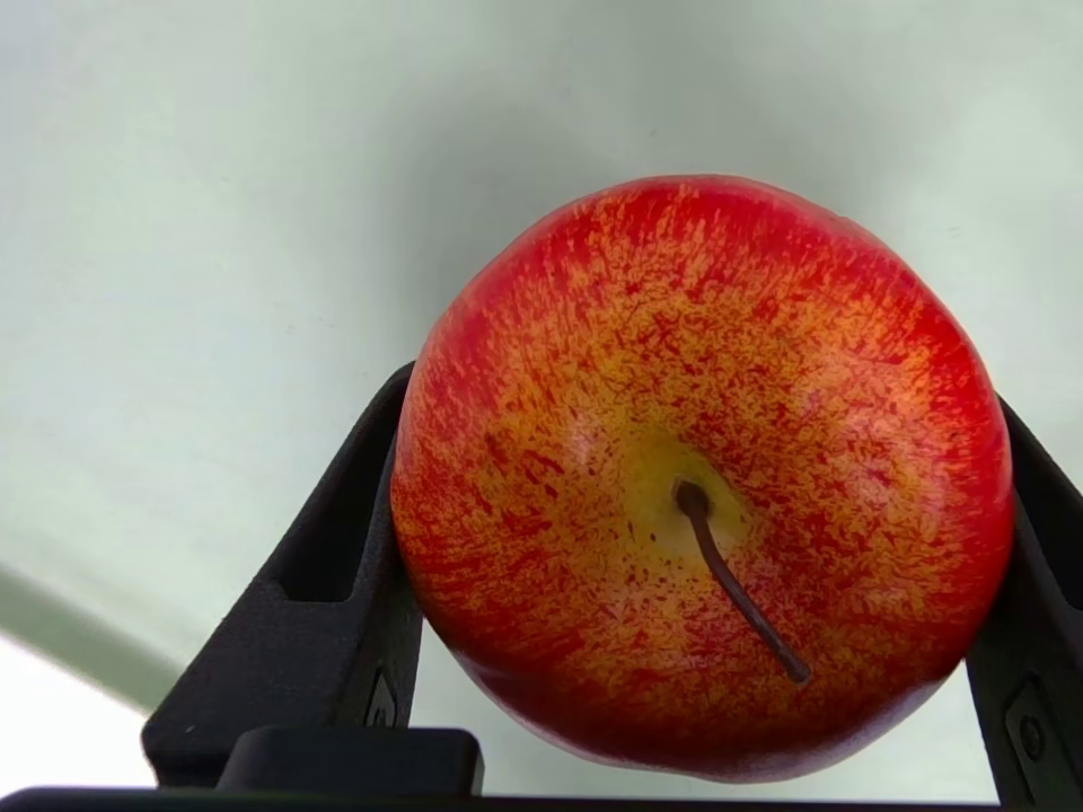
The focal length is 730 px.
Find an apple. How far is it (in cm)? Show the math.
Location: (705, 511)
Opposite edges: (497, 258), (906, 713)
Size in the image = sqrt((906 - 497)^2 + (713 - 258)^2) = 612 px
Actual size: about 6.6 cm
Distance = focal length * actual size / size in the image = 730 * 6.6 / 612 = 7.9 cm
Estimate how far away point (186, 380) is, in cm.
17.9
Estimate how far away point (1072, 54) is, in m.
0.16
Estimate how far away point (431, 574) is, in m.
0.08
